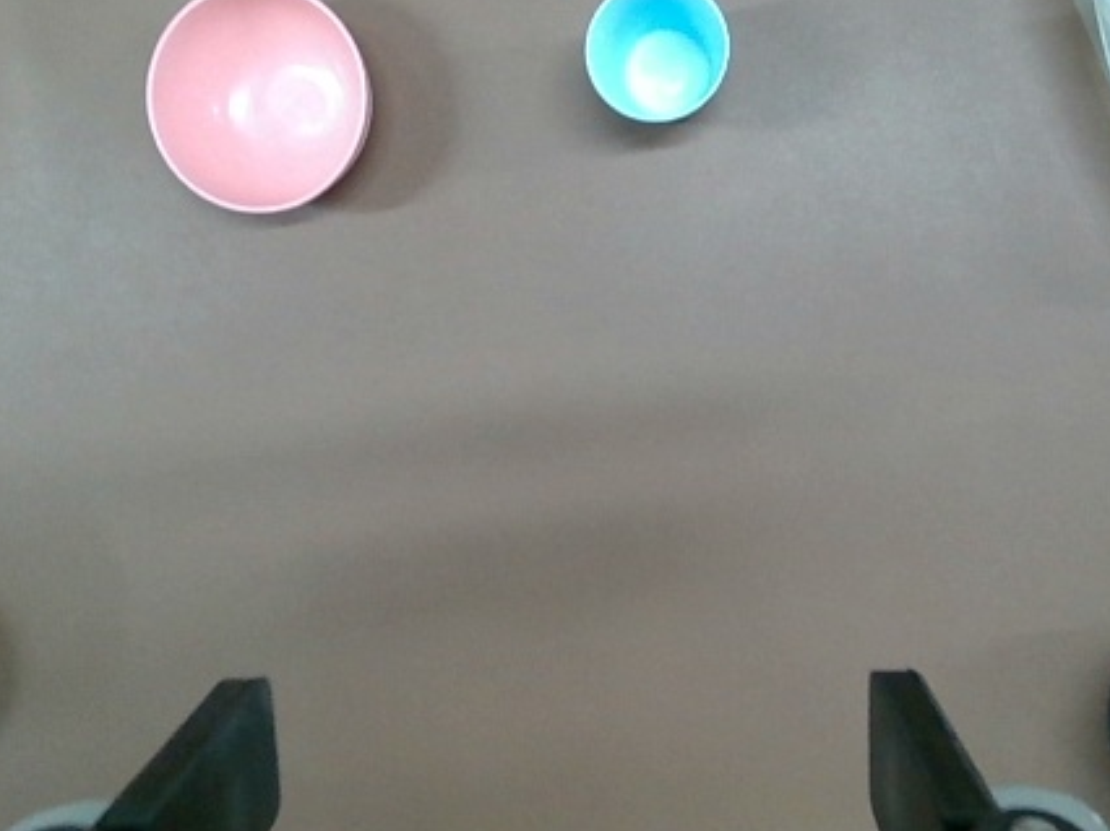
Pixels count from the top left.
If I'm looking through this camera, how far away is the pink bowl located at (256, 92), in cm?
62.4cm
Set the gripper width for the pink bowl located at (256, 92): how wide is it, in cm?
12.9cm
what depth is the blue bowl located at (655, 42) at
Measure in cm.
60.3cm
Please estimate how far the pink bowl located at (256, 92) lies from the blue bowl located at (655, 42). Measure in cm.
24.9cm
